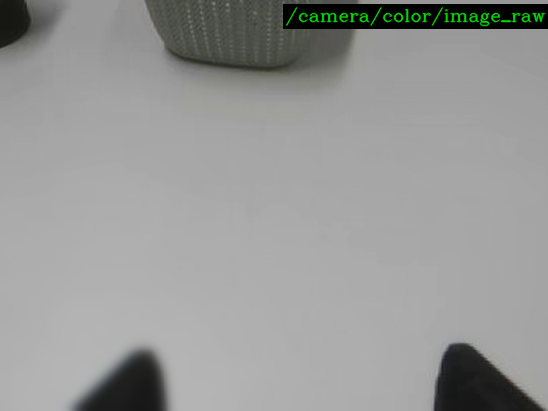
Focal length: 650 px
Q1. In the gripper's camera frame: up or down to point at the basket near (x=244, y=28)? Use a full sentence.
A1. In the wrist camera frame, the gripper points at the basket near (x=244, y=28) by going up.

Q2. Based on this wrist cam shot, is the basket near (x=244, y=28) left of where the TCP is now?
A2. yes

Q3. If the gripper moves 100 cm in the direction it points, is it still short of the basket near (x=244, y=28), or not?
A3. no

